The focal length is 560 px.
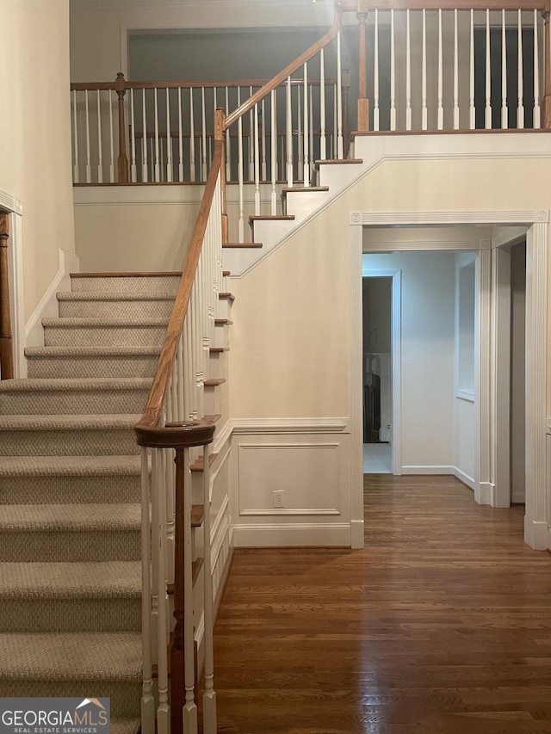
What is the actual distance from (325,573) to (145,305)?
2.09m

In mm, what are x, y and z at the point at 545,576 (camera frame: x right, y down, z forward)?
(1673, 1296, 3467)

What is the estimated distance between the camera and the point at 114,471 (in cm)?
249

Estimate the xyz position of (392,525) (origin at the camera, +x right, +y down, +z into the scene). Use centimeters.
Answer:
(93, 126, 446)

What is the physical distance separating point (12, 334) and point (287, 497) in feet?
6.95

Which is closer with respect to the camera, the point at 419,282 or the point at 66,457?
the point at 66,457

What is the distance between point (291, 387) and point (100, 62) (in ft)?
13.6

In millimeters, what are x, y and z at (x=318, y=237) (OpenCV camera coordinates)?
(299, -912, 3924)

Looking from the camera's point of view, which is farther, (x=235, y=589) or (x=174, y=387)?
(x=235, y=589)

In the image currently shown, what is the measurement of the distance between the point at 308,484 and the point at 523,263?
9.08 feet

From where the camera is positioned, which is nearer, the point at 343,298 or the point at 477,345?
the point at 343,298

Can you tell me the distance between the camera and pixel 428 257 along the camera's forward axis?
19.9 feet

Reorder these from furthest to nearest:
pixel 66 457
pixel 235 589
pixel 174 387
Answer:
pixel 235 589 → pixel 66 457 → pixel 174 387

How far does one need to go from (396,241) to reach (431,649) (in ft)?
11.5

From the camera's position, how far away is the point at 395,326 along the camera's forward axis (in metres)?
6.12

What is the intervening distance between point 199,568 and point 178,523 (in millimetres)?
653

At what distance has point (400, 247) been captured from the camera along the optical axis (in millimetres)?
5121

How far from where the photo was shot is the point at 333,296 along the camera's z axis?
3943mm

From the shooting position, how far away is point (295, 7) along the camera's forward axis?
5.75 metres

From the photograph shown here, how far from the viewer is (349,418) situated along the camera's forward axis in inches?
156

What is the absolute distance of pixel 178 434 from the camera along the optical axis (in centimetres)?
168

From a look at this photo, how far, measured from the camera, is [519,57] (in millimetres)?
3828

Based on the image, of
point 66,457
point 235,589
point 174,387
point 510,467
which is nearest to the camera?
point 174,387
